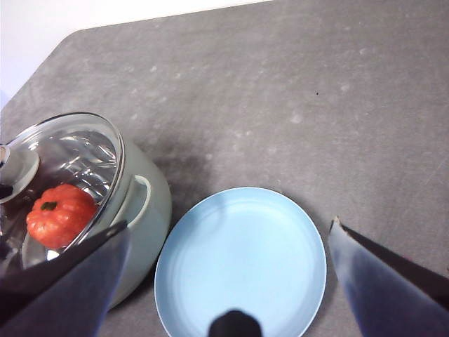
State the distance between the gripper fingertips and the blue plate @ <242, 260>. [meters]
0.263m

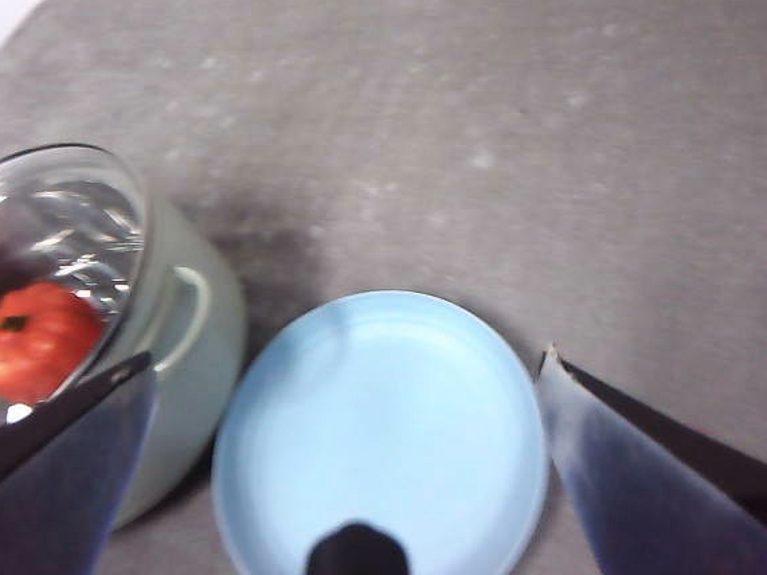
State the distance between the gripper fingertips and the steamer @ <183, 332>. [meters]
0.232m

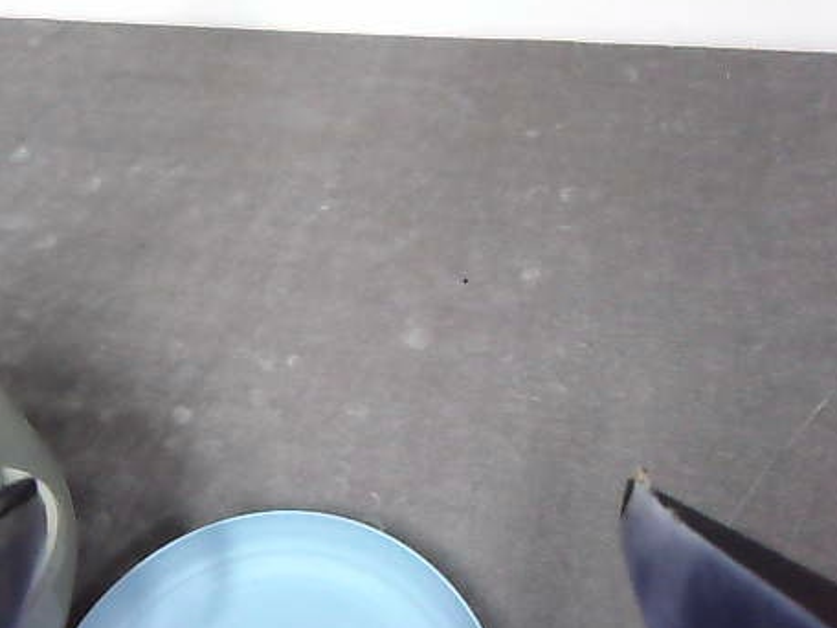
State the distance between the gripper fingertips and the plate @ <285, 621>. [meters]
0.279m

